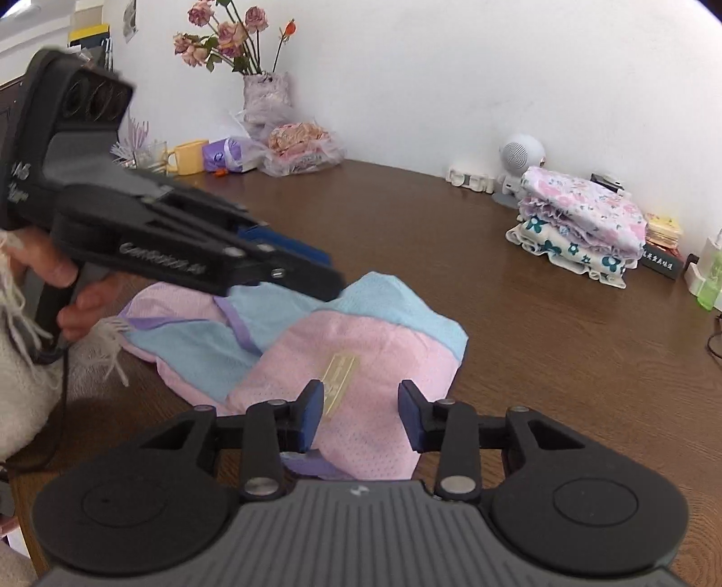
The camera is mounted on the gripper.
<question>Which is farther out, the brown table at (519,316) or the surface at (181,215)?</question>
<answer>The brown table at (519,316) is further.</answer>
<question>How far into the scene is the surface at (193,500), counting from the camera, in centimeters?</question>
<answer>Roughly 4.8 cm.</answer>
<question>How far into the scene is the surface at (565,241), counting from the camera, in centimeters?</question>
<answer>Estimated at 34.8 cm.</answer>
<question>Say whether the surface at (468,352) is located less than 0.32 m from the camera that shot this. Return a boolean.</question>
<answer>true</answer>
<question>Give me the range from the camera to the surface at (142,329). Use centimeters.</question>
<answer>25.3 cm from the camera.</answer>
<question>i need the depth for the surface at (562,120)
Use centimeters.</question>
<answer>45.0 cm, roughly.</answer>
